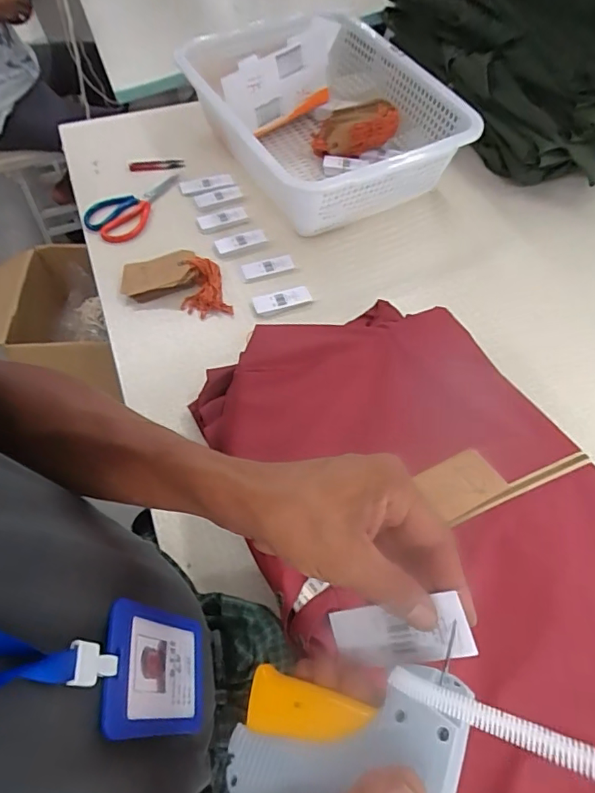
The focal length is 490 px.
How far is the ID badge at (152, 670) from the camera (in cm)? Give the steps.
Edge pixels: (130, 600), (130, 740)
Physical size ≈ 8.8 cm
Size in pixels = 740 - 600 = 140 px
Distance from the camera = focal length * physical size / size in pixels = 490 * 8.8 / 140 = 30.8 cm
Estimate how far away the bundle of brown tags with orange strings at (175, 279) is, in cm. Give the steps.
Edge pixels: (121, 277), (233, 308)
Physical size ≈ 17.6 cm
Size in pixels = sqrt((233 - 121)^2 + (308 - 277)^2) = 116 px
Distance from the camera = focal length * physical size / size in pixels = 490 * 17.6 / 116 = 74.3 cm
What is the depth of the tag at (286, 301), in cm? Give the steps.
Edge pixels: (253, 309), (311, 294)
Physical size ≈ 9.1 cm
Size in pixels = sqrt((311 - 253)^2 + (309 - 294)^2) = 60 px
Distance from the camera = focal length * physical size / size in pixels = 490 * 9.1 / 60 = 74.3 cm
